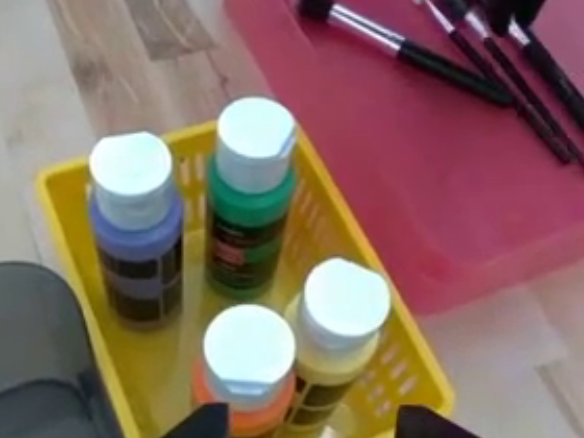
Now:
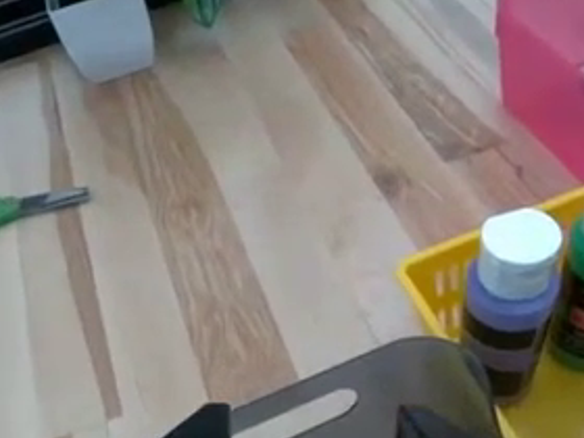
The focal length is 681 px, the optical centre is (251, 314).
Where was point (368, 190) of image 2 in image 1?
[62, 79]
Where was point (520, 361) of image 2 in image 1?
[149, 290]
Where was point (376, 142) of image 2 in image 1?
[83, 25]
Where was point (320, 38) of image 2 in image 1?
out of view
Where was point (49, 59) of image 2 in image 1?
out of view
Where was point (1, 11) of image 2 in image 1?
out of view
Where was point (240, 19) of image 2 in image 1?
out of view
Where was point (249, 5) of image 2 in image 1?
out of view
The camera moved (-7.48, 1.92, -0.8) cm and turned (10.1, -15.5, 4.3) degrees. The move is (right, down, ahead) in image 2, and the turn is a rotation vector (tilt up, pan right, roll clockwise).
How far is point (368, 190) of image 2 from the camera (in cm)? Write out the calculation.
In image 1: (62, 79)
Lens distortion: small
Corrected for the turn = (62, 79) rotated by (-10.1, 15.5, -4.3) degrees = (244, 220)
Disparity in x = 244 - 368 = -124 px
Pixels from centre = 244 - 251 = -7 px
Depth = (focal length · move right - pixels from centre · move ahead) / disparity = (681 · (-7.48) - (-7) · (-0.8)) / (-124) = (-5093.88 - 5.6) / (-124) = -5099.48 / (-124) = 41.1 cm
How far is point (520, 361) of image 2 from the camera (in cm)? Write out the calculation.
In image 1: (149, 290)
Lens distortion: small
Corrected for the turn = (149, 290) rotated by (-10.1, 15.5, -4.3) degrees = (338, 412)
Disparity in x = 338 - 520 = -182 px
Pixels from centre = 338 - 251 = 87 px
Depth = (focal length · move right - pixels from centre · move ahead) / disparity = (681 · (-7.48) - 87 · (-0.8)) / (-182) = (-5093.88 - (-69.6)) / (-182) = -5024.28 / (-182) = 27.6 cm
